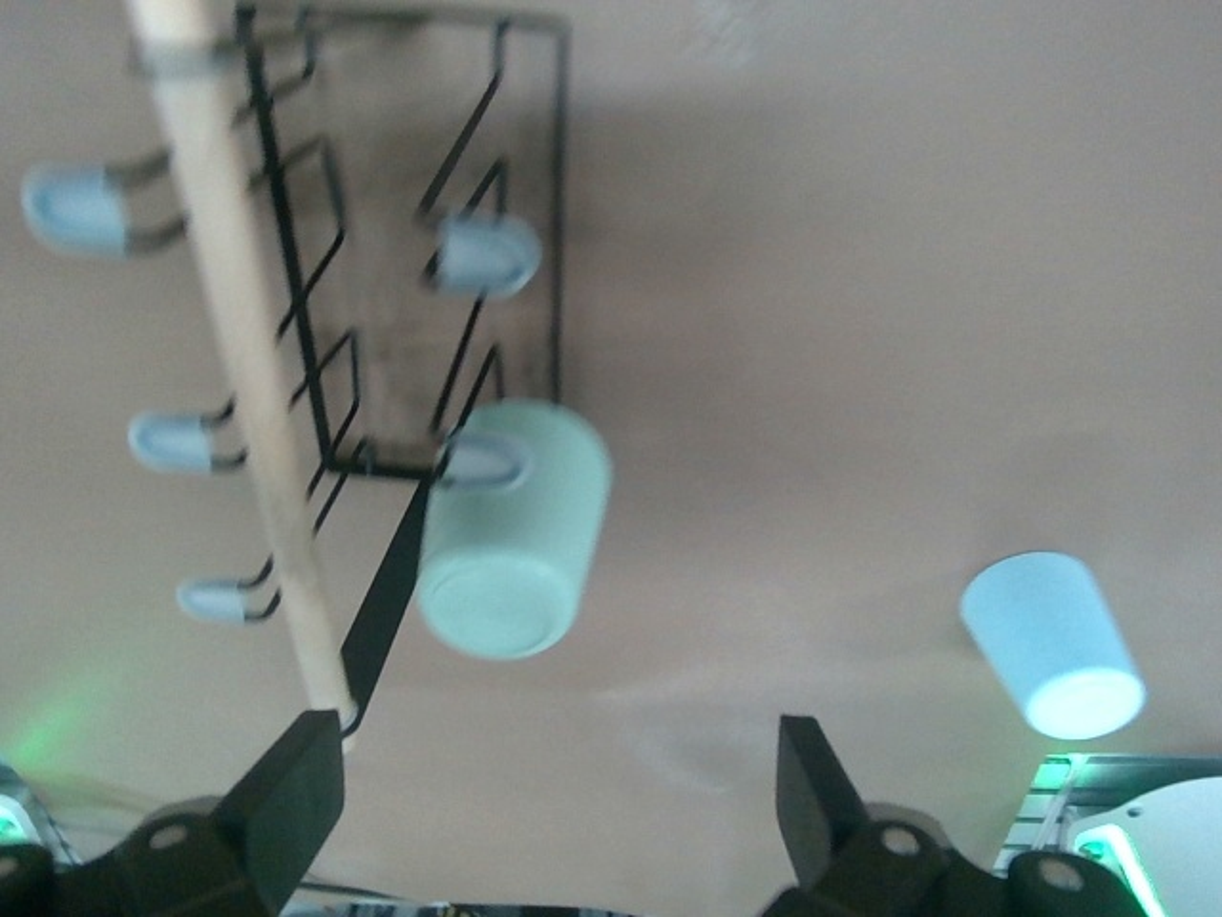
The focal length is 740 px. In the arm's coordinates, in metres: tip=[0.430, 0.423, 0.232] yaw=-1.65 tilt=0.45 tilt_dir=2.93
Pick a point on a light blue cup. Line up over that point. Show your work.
Light blue cup: pixel (510, 535)
Spot straight below the gripper: (619, 325)
Gap right in the picture ≈ -0.033 m
Gap up in the picture ≈ -0.028 m
Picture right, in the arm's axes = (cos(yaw), sin(yaw)) = (cos(-1.65), sin(-1.65)) = (-0.079, -0.997)
Picture up, in the arm's axes = (-sin(yaw), cos(yaw)) = (0.997, -0.079)
Move = gap right * picture right + gap up * picture up = -0.033 * (-0.079, -0.997) + (-0.028) * (0.997, -0.079) = (-0.025, 0.035) m
New position = tip + move = (0.430, 0.423) + (-0.025, 0.035) = (0.405, 0.458) m
Distance to move = sqrt((-0.025)^2 + 0.035^2) = 0.043 m
Already lined up (within 0.02 m)? 0.043 >= 0.02, so no
